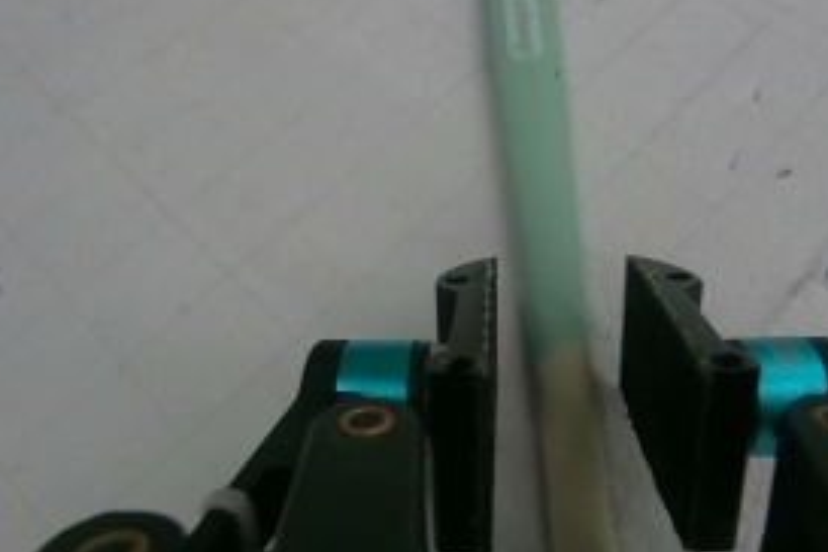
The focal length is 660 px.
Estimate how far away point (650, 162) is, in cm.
13.0
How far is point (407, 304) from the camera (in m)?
0.117
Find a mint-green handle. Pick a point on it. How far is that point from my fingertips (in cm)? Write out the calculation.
Where the fingertips would meet: at (545, 328), depth: about 11.2 cm
Mint-green handle: at (523, 37), depth: about 14.2 cm
Ahead = object depth - fingertip depth = 14.2 - 11.2 = 3.0 cm
Right of the fingertips: about -0.2 cm
Down from the fingertips: about -6.1 cm
Straight-line distance = sqrt(ahead^2 + right^2 + down^2) = sqrt(3.0^2 + (-0.2)^2 + (-6.1)^2) = 6.8 cm
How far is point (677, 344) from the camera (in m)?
0.075
